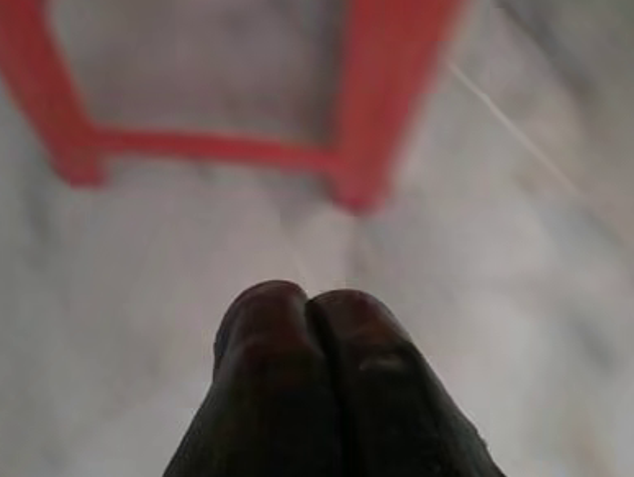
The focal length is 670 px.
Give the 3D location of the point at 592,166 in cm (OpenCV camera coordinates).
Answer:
(29.3, -7.7, 72.5)

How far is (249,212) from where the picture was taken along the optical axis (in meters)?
0.668

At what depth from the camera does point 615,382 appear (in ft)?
2.230

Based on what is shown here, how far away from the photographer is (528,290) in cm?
68.6

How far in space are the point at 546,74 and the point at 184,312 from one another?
0.468 m

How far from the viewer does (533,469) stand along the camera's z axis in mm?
657

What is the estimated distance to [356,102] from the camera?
0.453 m

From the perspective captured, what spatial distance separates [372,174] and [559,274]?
0.255m

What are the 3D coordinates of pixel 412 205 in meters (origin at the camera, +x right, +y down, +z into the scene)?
(0.096, -0.034, 0.687)

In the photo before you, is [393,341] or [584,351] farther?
[584,351]

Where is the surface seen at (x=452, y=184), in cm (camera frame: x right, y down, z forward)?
(13.9, -5.7, 69.6)

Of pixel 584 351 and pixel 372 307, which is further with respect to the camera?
pixel 584 351

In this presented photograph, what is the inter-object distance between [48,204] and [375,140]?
13.68 inches

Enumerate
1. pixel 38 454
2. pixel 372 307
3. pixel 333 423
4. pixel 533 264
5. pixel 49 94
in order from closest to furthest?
pixel 333 423 → pixel 372 307 → pixel 49 94 → pixel 38 454 → pixel 533 264

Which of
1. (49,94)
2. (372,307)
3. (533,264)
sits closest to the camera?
(372,307)

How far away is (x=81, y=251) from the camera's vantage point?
0.645 meters

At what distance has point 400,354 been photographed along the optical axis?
7.3 cm

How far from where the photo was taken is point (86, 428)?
61.7 cm

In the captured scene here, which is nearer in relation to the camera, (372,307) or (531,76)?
(372,307)

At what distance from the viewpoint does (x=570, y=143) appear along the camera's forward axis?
72.7 centimetres

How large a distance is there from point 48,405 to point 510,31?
24.60 inches

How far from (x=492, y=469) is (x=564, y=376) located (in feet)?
2.176

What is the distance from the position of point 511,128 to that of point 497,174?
55mm
